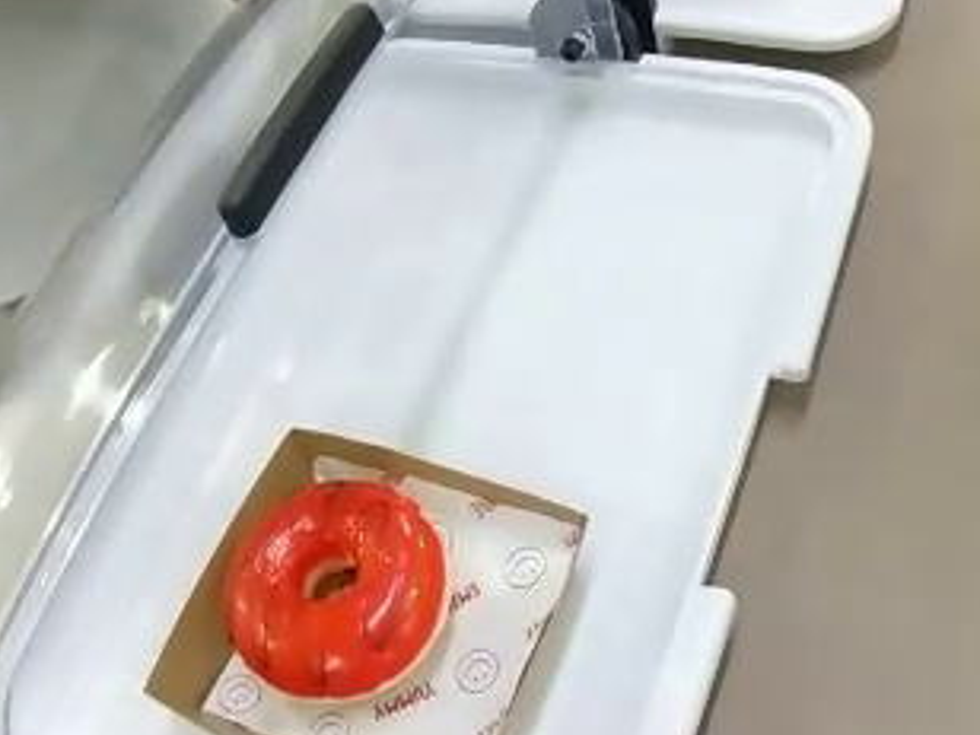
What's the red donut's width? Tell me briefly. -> Something like 3.2 inches.
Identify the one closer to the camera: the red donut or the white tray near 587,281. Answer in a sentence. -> The red donut is closer to the camera.
